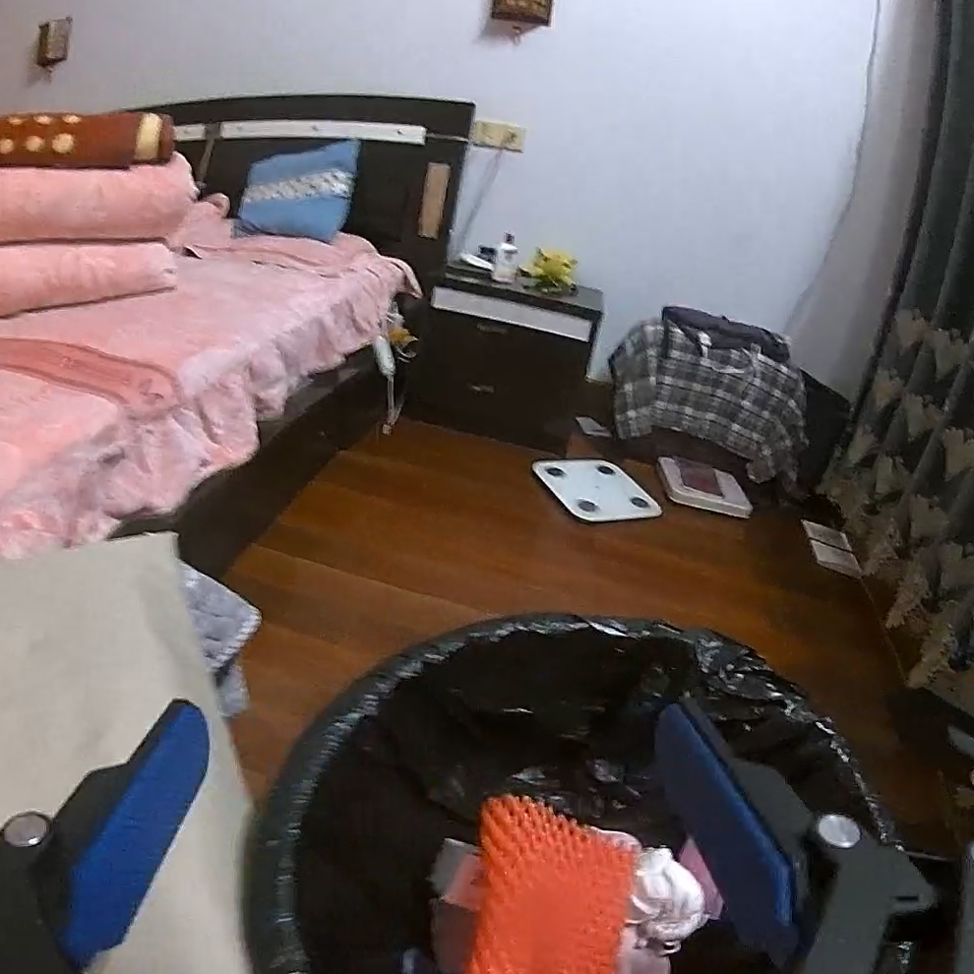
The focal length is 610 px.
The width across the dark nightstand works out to 49.0 centimetres.
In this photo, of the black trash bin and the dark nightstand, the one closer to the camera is the black trash bin.
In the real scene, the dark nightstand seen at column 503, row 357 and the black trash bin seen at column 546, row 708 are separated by 145.8 centimetres, point to point.
